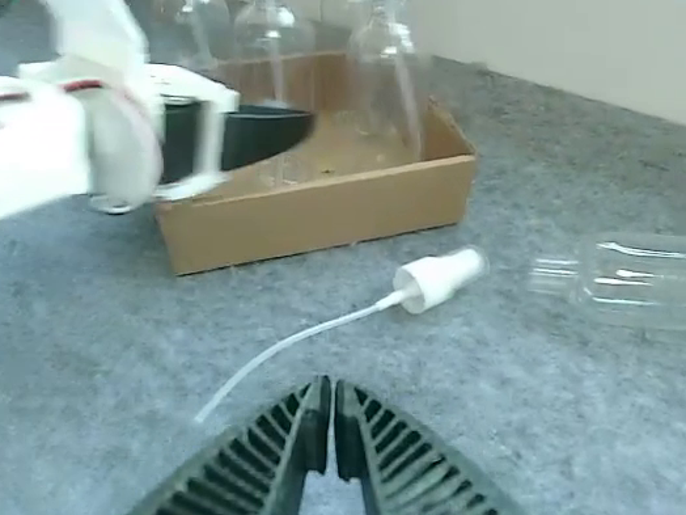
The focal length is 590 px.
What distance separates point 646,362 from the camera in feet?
0.780

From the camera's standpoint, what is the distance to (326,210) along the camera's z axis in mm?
281

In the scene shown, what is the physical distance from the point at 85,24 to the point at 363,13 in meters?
0.118

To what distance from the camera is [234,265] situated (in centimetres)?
29.3

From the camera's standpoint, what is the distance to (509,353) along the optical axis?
0.800ft

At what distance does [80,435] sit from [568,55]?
38.2 cm

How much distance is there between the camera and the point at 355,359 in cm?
24.5

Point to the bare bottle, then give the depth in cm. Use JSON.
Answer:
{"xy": [674, 285], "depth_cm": 27.2}

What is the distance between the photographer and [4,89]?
0.655 ft

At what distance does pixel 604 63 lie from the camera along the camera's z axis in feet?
1.320

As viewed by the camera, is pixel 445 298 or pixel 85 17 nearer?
pixel 85 17

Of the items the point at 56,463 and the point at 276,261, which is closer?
the point at 56,463

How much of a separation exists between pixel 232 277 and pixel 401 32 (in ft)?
0.454

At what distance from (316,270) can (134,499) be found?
12.8cm

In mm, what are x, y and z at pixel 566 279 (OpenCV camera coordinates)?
(107, 11, 277)

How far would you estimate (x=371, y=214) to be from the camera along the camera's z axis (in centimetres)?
29.0

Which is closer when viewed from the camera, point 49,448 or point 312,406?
point 312,406

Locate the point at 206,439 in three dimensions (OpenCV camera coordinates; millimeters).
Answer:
(-50, 67, 219)
